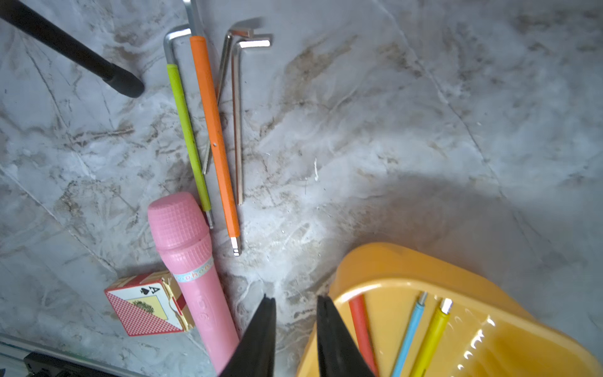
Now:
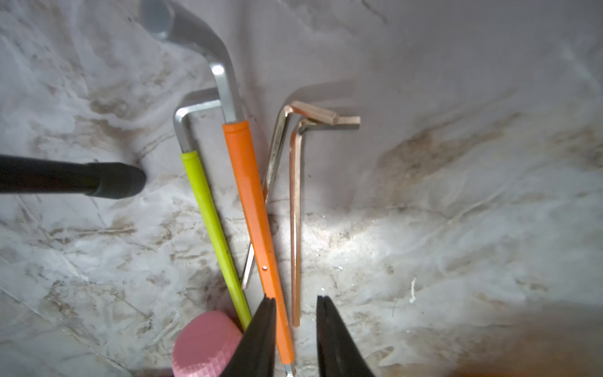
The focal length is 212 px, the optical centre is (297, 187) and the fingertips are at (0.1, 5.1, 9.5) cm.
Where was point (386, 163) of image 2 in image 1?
[289, 71]
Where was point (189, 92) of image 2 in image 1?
[175, 26]
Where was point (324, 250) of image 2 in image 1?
[257, 139]
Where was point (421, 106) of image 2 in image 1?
[304, 32]
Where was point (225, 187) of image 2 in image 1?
[194, 92]
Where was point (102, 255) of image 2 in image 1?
[108, 155]
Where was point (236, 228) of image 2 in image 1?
[200, 125]
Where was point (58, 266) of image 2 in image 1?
[75, 167]
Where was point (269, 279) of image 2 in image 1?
[218, 155]
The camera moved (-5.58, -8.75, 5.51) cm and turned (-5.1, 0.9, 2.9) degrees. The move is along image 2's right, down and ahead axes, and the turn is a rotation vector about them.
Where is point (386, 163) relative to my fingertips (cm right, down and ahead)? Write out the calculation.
Match in image 1: (289, 71)
Lens distortion: small, but non-square pixels can throw off triangulation
Depth by eye ≈ 10.1 cm
Right of the camera = (x − centre x) × depth ÷ focal length = (386 − 297) × 10.1 ÷ 212 = 4.2 cm
Down from the camera = (y − centre y) × depth ÷ focal length = (163 − 187) × 10.1 ÷ 212 = -1.1 cm
Offset = (right, down, depth) − fingertips = (4.2, -1.1, 10.1) − (0.1, 5.1, 9.5) = (4.1, -6.2, 0.6) cm
Is that point where the fingertips would close? no
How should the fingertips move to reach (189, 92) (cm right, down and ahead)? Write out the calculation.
Match in image 1: (175, 26)
Lens distortion: small, but non-square pixels can throw off triangulation
Depth by eye ≈ 10.4 cm
Right of the camera ≈ -5.3 cm
Down from the camera ≈ -4.4 cm
Offset = (right, down, depth) − fingertips = (-5.3, -4.4, 10.4) − (0.1, 5.1, 9.5) = (-5.4, -9.5, 0.9) cm
Is that point where the fingertips would close? no
